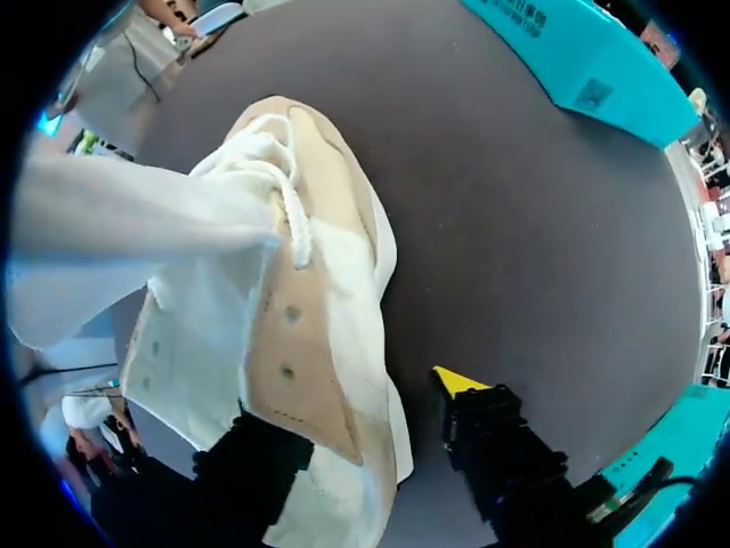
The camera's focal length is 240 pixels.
Tell me how far it is between pixel [455, 298] and pixel [578, 346]. Measure in cm.
11.6 cm
What's the as-the-crow-flies distance from pixel [444, 277] to pixel [489, 159] (cm)?
10.3 cm
please estimate depth for pixel [569, 201]
Measure in cm.
14.7 cm
Depth estimate for pixel [489, 159], please. Measure in cm.
15.6 cm
From this vantage point, how far off is pixel [444, 277] (cm)?
15.3 cm
Give the 3D distance separating pixel [569, 201] and pixel [359, 77]. Measure in cm.
22.7 cm
pixel [455, 298] further than 26 cm from cam
nope
Which one is closer to the lens, pixel [359, 77] or pixel [578, 346], in this image?
pixel [578, 346]
